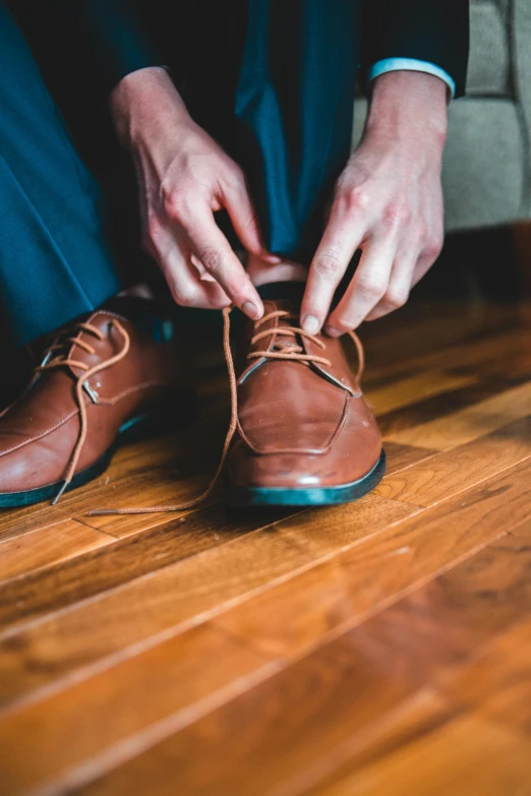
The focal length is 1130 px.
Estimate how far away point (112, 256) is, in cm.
94.1
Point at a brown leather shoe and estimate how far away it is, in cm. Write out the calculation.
Location: (300, 419)
Edge pixels: (282, 301), (312, 504)
Size in the image = sqrt((312 - 282)^2 + (504 - 301)^2) = 205 px
Real size ≈ 15.1 cm
Depth = focal length * real size / size in the image = 1130 * 15.1 / 205 = 83.2 cm
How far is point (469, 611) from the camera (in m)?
0.66
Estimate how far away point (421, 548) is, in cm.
72.8
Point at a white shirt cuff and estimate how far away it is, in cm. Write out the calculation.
Location: (411, 68)
Edge pixels: (373, 64), (454, 81)
Size in the image = sqrt((454 - 373)^2 + (81 - 64)^2) = 83 px
Real size ≈ 6.5 cm
Depth = focal length * real size / size in the image = 1130 * 6.5 / 83 = 88.5 cm
